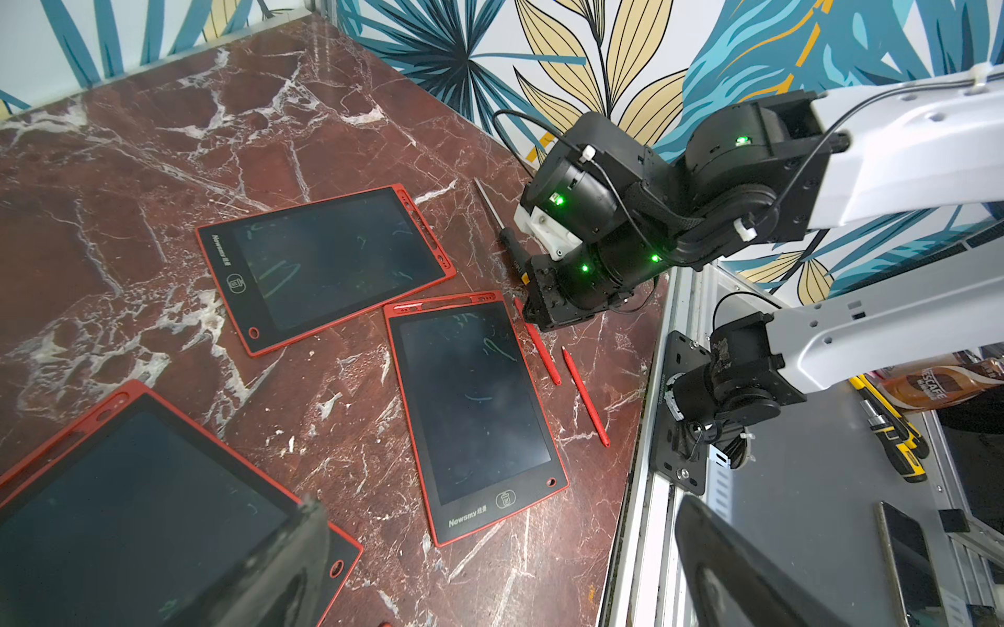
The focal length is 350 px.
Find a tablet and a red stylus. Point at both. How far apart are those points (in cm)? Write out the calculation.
Tablet: pixel (311, 264), depth ≈ 37.2 cm
Red stylus: pixel (604, 438), depth ≈ 40.2 cm
Gap in the image plane ≈ 36.7 cm
Depth gap = 40.2 - 37.2 = 3.0 cm
Straight-line distance = √(gap in the image plane² + depth gap²) = √(36.7² + 3.0²) = 36.8 cm
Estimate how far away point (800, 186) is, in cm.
19.5
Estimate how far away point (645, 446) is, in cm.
41.8
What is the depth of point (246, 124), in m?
0.424
